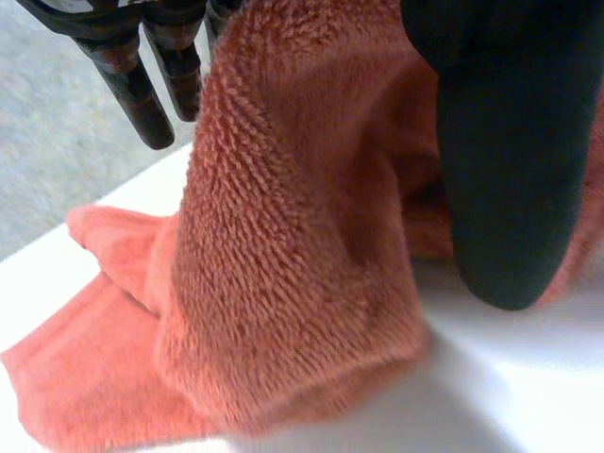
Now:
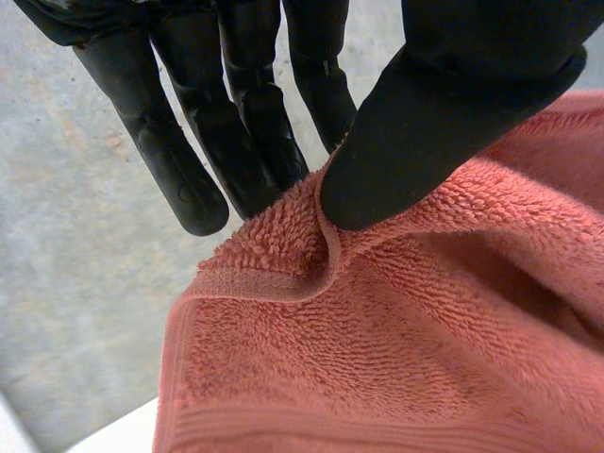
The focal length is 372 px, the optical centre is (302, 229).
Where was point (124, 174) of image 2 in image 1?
out of view
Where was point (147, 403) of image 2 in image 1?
[23, 249]
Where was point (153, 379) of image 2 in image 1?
[23, 227]
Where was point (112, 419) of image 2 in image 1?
out of view
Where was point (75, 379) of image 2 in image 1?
out of view
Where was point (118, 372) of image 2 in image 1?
out of view
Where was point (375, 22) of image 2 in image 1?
out of view
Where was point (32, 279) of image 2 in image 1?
out of view
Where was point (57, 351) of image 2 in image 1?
out of view
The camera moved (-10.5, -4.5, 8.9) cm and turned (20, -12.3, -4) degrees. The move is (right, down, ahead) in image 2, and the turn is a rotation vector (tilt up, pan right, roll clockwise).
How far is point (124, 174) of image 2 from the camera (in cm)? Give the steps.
In image 1: out of view, so can't triangulate
Depth: about 60.2 cm
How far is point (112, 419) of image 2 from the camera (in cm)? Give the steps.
In image 1: out of view, so can't triangulate
Depth: about 60.3 cm
